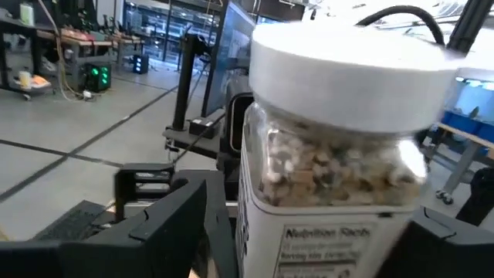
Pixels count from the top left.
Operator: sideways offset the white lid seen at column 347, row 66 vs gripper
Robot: 0.010 m to the right or so.
